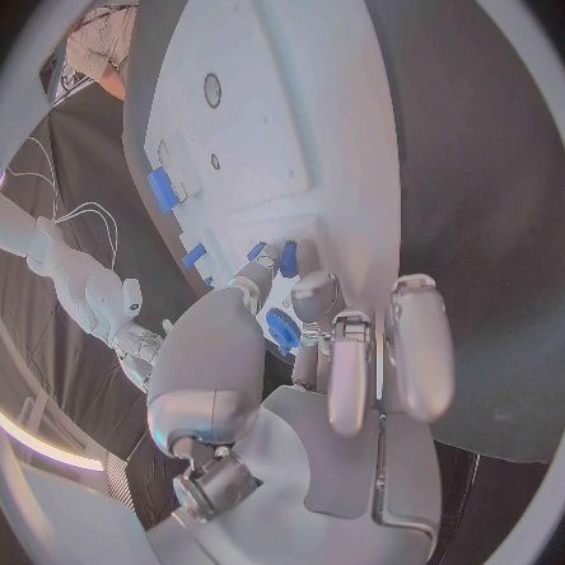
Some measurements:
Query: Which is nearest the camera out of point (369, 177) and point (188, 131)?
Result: point (369, 177)
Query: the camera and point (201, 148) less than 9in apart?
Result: yes
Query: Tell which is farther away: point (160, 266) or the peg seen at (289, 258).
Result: point (160, 266)
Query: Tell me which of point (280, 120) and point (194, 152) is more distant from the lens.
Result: point (194, 152)
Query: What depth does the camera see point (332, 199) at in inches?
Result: ~3.9in
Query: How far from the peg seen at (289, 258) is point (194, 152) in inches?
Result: ~5.6in
